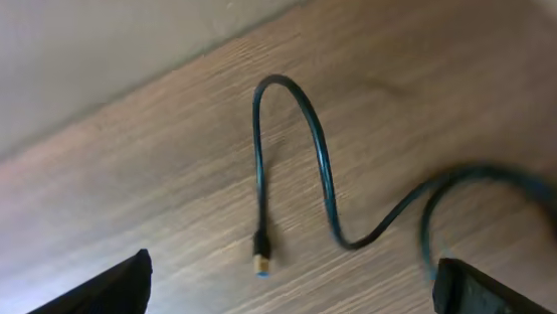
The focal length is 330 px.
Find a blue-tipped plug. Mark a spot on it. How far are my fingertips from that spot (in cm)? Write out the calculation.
Where the fingertips would meet: at (296, 274), depth ≈ 9.5 cm
Blue-tipped plug: at (261, 241), depth ≈ 25.4 cm
Forward = object depth - fingertip depth = 25.4 - 9.5 = 15.9 cm
Right of the fingertips ≈ -2.7 cm
Down from the fingertips ≈ 3.3 cm
Straight-line distance = sqrt(forward^2 + right^2 + down^2) = sqrt(15.9^2 + (-2.7)^2 + 3.3^2) = 16.5 cm
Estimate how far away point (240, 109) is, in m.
0.295
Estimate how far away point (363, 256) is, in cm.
24.4
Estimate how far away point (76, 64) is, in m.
0.263
